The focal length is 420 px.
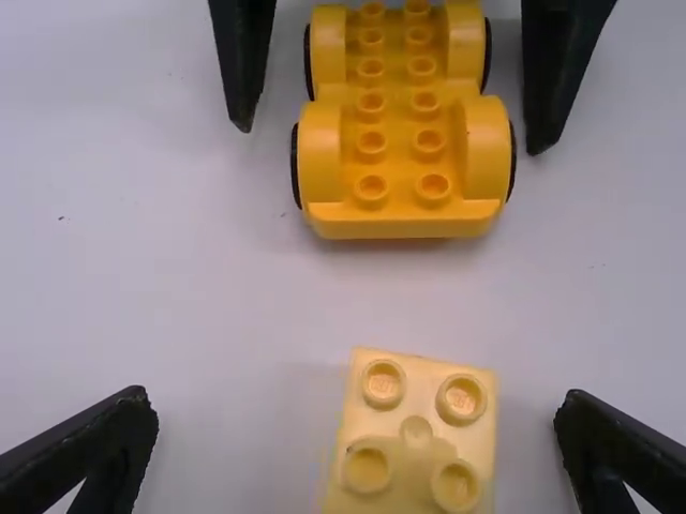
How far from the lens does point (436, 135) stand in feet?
0.40

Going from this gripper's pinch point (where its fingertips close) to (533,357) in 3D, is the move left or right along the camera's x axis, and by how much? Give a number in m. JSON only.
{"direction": "right", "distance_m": 0.047}

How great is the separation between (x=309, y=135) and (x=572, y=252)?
84mm

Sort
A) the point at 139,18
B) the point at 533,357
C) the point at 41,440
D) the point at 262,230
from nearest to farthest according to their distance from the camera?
the point at 41,440 → the point at 533,357 → the point at 262,230 → the point at 139,18

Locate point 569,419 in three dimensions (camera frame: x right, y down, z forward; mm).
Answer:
(47, 35, 91)

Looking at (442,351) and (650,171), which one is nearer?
(442,351)

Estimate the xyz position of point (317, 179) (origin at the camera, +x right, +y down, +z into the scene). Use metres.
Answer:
(-0.009, -0.022, 0.112)

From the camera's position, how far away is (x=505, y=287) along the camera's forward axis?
0.12m

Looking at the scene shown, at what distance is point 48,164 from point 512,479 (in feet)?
0.60

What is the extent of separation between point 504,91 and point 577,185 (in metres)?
0.05

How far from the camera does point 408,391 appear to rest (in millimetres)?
88

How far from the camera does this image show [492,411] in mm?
86

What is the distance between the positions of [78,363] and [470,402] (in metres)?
0.10

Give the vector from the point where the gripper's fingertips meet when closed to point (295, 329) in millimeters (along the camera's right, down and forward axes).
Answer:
(-16, -15, 23)

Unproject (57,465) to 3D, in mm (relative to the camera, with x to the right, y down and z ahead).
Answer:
(-47, 32, 66)

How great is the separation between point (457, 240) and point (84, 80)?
16.8 cm

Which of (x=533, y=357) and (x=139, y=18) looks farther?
(x=139, y=18)

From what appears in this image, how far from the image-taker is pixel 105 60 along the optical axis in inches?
7.14

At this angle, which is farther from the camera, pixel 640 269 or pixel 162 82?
pixel 162 82

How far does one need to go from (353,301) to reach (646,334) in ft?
0.26

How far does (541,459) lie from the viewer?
3.87 inches

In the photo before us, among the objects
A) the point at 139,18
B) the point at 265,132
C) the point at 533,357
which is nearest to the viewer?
the point at 533,357

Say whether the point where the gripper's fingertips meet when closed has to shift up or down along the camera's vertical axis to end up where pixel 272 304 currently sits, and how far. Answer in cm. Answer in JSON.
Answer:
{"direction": "up", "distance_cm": 2.2}

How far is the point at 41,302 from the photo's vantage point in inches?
4.95

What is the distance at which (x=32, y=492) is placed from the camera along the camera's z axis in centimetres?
6.1

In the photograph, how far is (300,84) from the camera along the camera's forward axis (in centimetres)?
16.7

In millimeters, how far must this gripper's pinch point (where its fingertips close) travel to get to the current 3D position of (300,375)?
22
